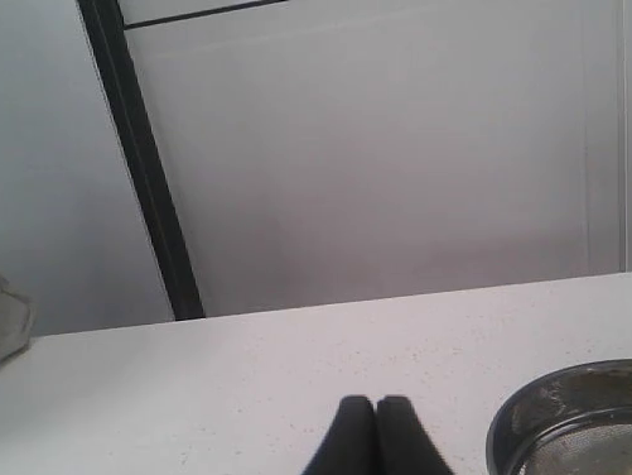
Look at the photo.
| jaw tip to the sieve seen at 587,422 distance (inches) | 14.3 |
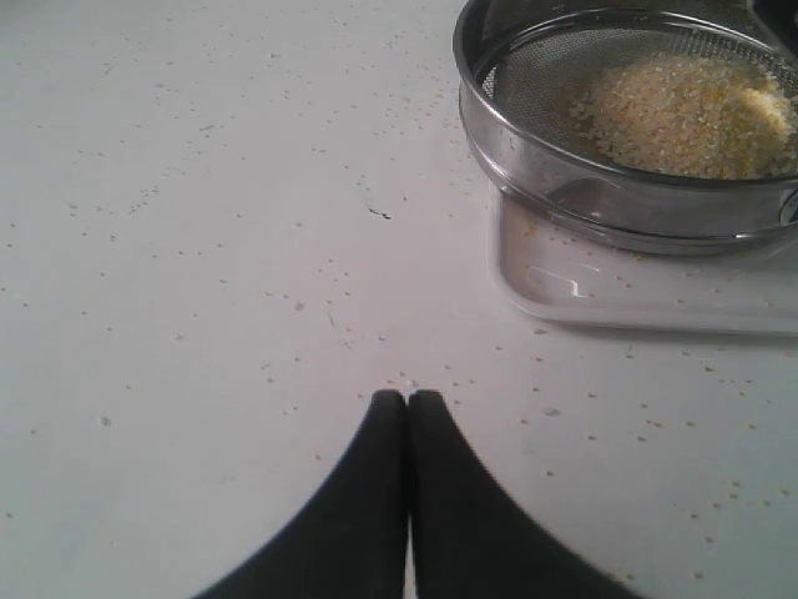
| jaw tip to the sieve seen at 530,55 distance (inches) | 12.2 |
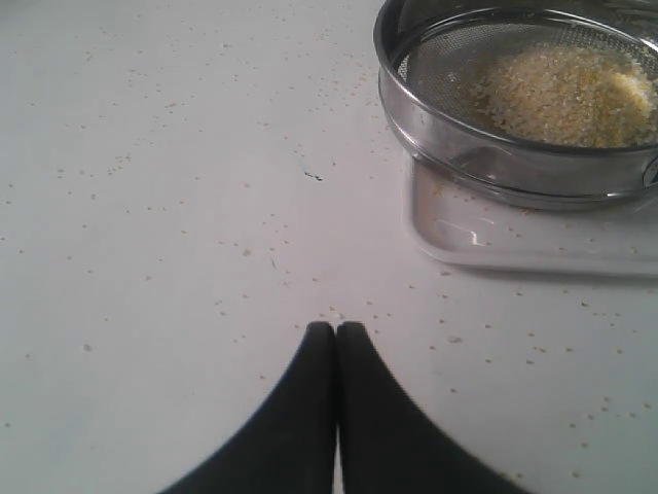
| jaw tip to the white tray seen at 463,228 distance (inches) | 7.1 |
